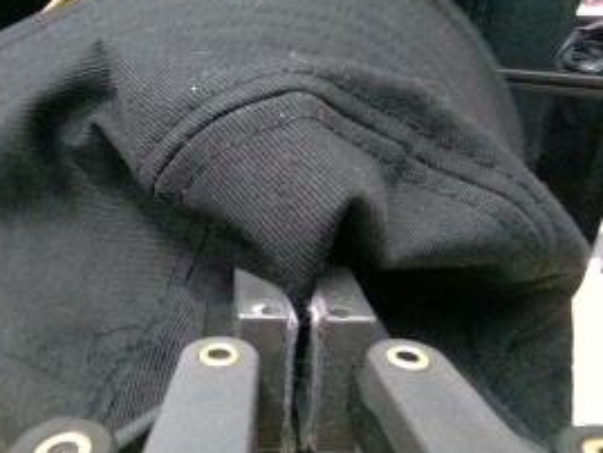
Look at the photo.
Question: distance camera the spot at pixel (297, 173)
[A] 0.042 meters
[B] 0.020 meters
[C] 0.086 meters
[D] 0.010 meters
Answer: C

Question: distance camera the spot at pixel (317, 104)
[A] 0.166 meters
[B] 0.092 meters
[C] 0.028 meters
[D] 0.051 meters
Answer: B

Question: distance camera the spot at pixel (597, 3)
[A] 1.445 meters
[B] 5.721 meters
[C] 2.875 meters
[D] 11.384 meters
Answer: A

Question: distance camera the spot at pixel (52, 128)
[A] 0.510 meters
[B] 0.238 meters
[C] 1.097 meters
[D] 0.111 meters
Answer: D

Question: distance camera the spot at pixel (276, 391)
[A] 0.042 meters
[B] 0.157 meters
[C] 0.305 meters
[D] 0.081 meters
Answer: D

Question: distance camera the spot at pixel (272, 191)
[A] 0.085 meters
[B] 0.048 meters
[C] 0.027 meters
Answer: A

